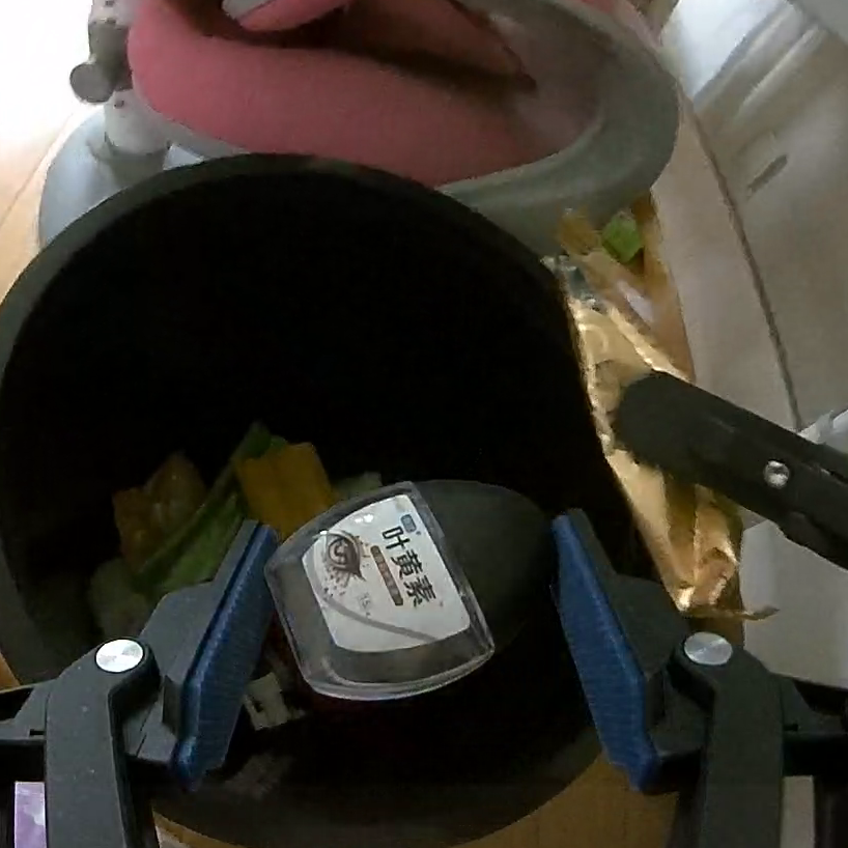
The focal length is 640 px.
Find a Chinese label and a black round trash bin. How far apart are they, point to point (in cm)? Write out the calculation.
Chinese label: pixel (385, 587), depth ≈ 10.8 cm
Black round trash bin: pixel (350, 311), depth ≈ 35.1 cm
Offset in the image plane ≈ 7.7 cm
Depth offset = 35.1 − 10.8 = 24.3 cm
Straight-line distance = √(offset in the image plane² + depth offset²) = √(7.7² + 24.3²) = 25.5 cm
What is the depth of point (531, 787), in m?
0.173
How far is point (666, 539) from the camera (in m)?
0.126
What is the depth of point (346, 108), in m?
0.368
